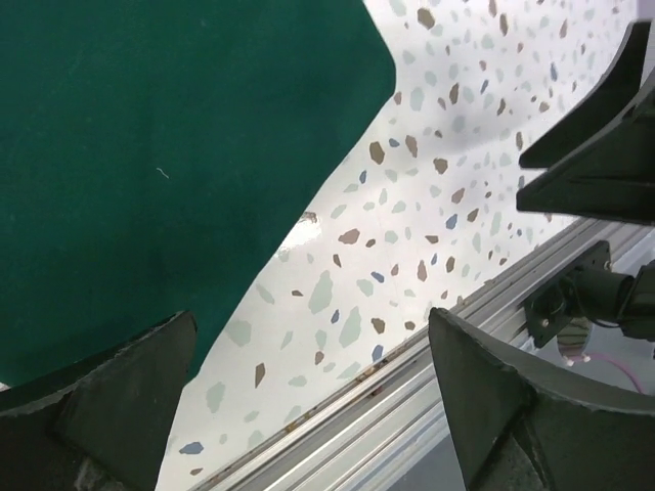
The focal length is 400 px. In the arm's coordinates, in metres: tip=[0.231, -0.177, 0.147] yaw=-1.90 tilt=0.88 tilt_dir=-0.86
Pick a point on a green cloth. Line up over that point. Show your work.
Green cloth: pixel (174, 132)
Going straight down, the gripper lands at: (225, 271)
Offset right in the picture ≈ -0.027 m
Offset up in the picture ≈ 0.076 m
Picture right, in the arm's axes = (cos(yaw), sin(yaw)) = (cos(-1.90), sin(-1.90)) = (-0.323, -0.946)
Picture up, in the arm's axes = (-sin(yaw), cos(yaw)) = (0.946, -0.323)
Move = offset right × picture right + offset up × picture up = -0.027 × (-0.323, -0.946) + 0.076 × (0.946, -0.323) = (0.081, 0.001) m
Target = tip + move = (0.231, -0.177) + (0.081, 0.001) = (0.312, -0.176) m
Distance to move = √(0.081² + 0.001²) = 0.081 m
Lined up before moving (within 0.02 m)? 0.081 ≥ 0.02, so no
